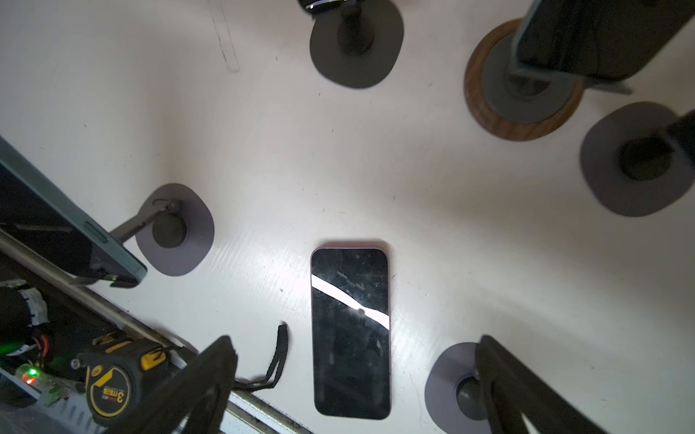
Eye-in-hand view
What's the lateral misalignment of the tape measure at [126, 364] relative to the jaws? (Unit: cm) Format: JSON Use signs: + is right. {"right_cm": -19.5}
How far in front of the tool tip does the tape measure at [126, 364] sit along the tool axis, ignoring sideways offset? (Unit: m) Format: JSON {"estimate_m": 0.069}
